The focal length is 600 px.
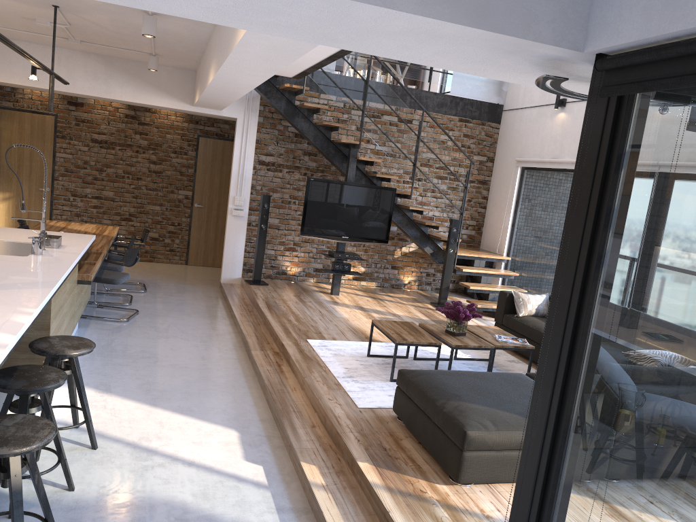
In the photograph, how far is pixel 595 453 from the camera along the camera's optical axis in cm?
184

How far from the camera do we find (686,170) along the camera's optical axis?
160 centimetres

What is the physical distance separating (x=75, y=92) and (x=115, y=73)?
0.54 metres

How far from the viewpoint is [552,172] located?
26.3 ft

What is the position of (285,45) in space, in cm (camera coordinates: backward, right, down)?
(-311, -32, -116)

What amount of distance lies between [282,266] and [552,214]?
3.75m

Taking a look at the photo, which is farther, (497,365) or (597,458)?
(497,365)

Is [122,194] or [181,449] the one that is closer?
[181,449]

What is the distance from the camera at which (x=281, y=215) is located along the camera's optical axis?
27.8ft

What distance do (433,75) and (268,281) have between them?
386cm

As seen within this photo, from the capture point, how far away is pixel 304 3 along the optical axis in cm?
164

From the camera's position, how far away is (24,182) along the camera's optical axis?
356 inches

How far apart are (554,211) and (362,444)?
17.3ft

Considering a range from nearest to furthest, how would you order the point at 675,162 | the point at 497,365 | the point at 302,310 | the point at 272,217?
the point at 675,162, the point at 497,365, the point at 302,310, the point at 272,217

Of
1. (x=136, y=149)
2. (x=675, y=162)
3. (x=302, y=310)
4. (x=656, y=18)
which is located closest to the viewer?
(x=656, y=18)

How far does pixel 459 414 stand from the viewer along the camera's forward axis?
3409mm

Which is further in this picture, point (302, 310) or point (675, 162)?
point (302, 310)

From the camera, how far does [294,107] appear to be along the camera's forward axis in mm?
7792

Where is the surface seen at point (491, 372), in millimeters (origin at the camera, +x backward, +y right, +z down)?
(-4267, 1013, 726)

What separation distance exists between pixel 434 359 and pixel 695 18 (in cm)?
446

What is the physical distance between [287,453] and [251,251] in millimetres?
4882

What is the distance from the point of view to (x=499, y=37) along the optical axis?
173cm

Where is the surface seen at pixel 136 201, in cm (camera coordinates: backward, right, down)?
(-955, -335, -109)
